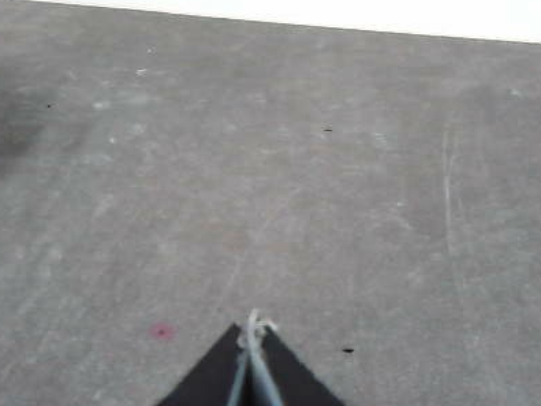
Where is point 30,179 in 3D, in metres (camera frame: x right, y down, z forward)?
(-0.157, -0.015, 0.400)

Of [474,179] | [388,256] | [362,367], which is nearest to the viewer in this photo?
[362,367]

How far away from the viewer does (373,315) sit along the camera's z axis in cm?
32.0

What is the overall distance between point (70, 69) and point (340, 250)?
33.7 cm

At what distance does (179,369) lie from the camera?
277mm

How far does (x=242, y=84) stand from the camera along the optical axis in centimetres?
57.2

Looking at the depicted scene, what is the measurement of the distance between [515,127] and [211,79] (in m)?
0.272

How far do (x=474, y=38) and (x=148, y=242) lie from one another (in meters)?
0.553

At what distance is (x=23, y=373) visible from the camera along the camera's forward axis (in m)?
0.266

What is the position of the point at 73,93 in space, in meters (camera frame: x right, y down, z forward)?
(-0.167, -0.093, 0.521)

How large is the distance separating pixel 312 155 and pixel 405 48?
301 millimetres

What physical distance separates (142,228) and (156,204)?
0.090 ft

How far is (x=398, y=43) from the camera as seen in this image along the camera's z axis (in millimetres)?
717

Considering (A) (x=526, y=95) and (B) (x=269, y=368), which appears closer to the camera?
(B) (x=269, y=368)

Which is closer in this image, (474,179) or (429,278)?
(429,278)

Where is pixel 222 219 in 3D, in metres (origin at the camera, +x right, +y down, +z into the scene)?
(-0.030, 0.010, 0.381)

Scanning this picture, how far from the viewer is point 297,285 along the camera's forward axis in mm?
334

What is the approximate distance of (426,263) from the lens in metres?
0.361

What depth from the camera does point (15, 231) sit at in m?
0.351

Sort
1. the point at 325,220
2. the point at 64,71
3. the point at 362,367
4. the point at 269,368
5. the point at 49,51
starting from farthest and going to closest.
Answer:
the point at 49,51 → the point at 64,71 → the point at 325,220 → the point at 362,367 → the point at 269,368

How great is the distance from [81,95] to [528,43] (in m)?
0.535

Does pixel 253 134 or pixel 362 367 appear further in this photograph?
pixel 253 134

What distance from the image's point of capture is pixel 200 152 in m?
0.453
